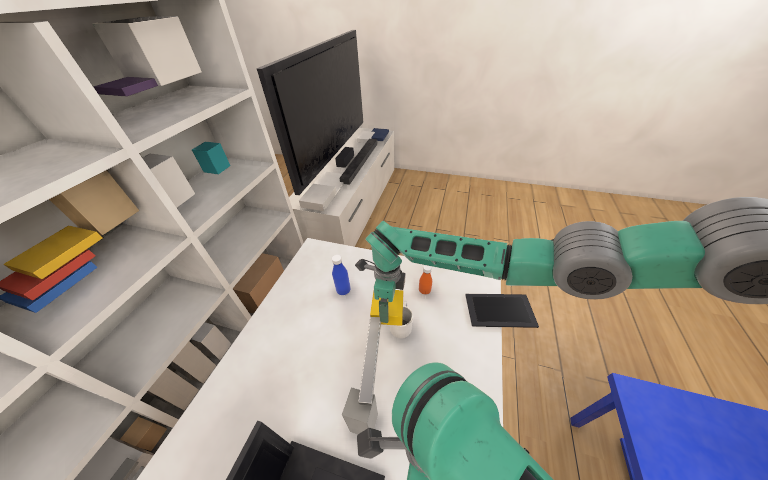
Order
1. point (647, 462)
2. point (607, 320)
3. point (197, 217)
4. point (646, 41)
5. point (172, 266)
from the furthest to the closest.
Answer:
point (646, 41) > point (607, 320) > point (172, 266) > point (197, 217) > point (647, 462)

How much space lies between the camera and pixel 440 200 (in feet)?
8.84

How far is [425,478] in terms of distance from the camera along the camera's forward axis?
0.31m

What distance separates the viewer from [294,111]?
64.80 inches

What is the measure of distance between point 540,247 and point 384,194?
2377 millimetres

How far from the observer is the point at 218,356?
153.9 centimetres

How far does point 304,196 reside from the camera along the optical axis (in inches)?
74.87

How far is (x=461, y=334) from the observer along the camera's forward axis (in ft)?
2.98

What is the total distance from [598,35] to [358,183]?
2036mm

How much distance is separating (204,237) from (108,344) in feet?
2.06

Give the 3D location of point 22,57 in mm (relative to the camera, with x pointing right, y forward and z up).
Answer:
(-924, 702, 467)

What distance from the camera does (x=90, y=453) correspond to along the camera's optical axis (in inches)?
34.97

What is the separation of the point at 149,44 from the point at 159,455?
4.130 feet

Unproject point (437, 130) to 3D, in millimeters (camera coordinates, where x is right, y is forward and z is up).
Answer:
(537, 2757, 1100)

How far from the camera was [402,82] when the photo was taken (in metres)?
2.55

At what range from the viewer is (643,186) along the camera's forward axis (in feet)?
8.44

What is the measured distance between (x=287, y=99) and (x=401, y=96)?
1.41m

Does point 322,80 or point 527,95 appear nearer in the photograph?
point 322,80

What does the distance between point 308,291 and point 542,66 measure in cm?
248.9

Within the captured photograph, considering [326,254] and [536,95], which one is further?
[536,95]

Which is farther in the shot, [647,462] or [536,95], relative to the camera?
[536,95]

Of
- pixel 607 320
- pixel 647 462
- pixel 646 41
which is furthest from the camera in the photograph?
pixel 646 41

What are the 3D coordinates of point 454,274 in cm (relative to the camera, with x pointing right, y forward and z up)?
(28.0, 109.0, -13.7)
